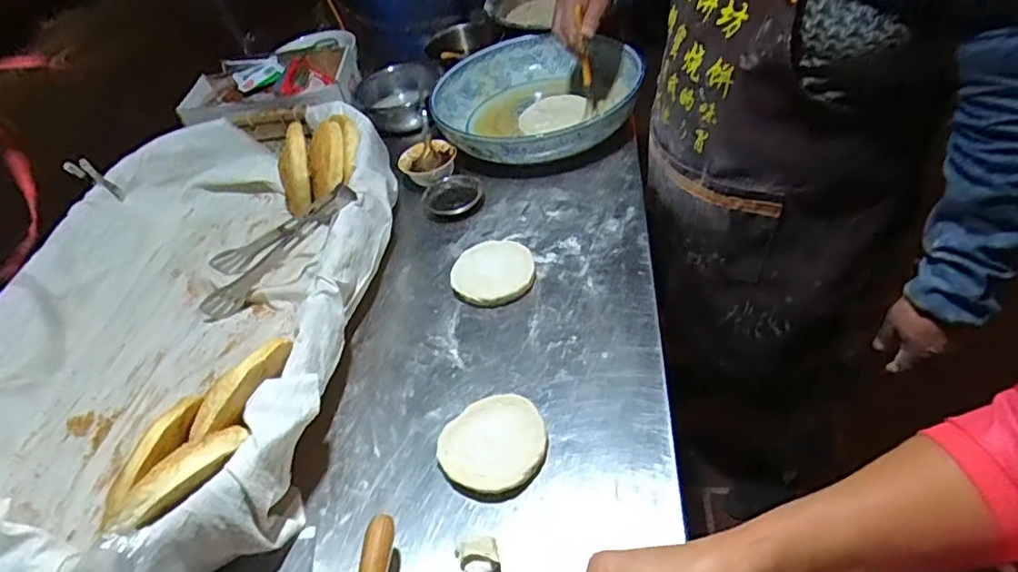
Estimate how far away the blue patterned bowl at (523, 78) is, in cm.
103.2
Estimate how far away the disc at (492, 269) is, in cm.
80.0
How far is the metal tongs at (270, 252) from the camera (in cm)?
84.3
